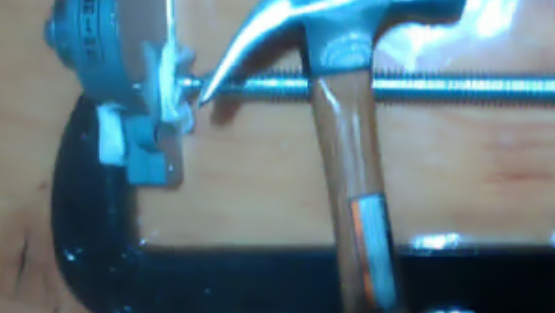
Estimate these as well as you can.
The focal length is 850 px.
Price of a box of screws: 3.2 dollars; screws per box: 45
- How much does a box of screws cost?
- 3.2 dollars
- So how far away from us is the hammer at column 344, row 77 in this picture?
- approximately 38.4 centimetres
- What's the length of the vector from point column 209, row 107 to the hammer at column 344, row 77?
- approximately 8.4 centimetres
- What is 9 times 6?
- 54
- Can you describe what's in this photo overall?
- A claw hammer with a wooden handle lies over a long threaded metal rod and a black frame, which look like parts of a large clamp. At the upper left is a round grey object with markings, next to a small blue-green piece. Everything is on a light wooden surface, and the picture is a bit blurry.
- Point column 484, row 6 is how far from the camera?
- approximately 41.6 centimetres
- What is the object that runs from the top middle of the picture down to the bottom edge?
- It is a claw hammer with a wooden handle.
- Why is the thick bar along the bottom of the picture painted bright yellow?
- It isn't yellow; it's black.
